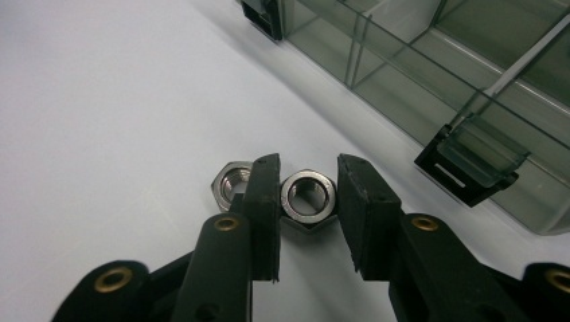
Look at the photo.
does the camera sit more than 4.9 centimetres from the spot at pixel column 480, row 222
yep
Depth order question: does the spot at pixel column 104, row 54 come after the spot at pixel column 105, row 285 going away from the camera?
yep
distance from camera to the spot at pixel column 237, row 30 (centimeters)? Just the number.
16.5
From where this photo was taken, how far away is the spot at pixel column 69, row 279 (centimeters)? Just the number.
10.9
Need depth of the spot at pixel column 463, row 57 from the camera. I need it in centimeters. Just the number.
14.6
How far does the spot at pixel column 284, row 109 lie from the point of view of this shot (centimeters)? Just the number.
13.9
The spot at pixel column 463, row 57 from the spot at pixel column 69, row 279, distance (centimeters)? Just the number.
20.0
